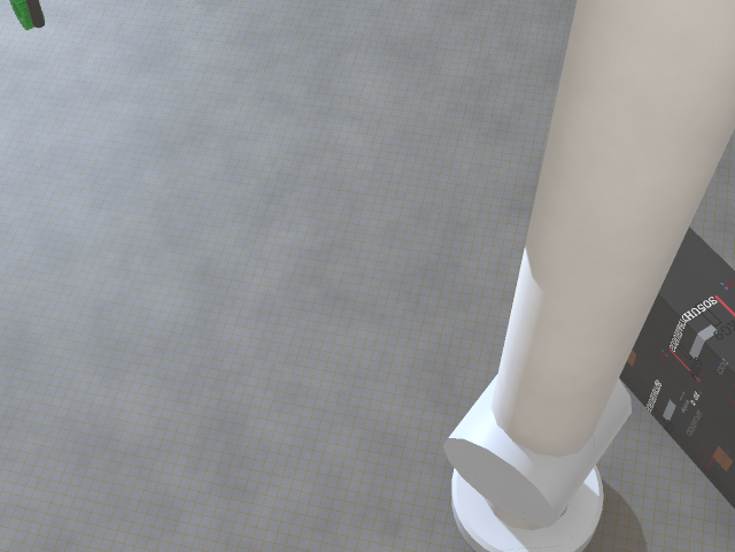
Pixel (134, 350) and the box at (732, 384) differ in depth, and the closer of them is the box at (732, 384).
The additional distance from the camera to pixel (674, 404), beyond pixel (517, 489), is 0.151 metres.
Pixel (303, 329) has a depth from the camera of 0.984 metres.
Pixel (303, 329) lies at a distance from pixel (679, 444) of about 0.363 metres.
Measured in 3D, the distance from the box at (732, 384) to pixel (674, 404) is 0.105 metres.
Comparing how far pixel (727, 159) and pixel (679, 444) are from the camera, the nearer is pixel (679, 444).
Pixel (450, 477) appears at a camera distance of 0.893 metres.
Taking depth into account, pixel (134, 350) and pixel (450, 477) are 0.336 metres apart.
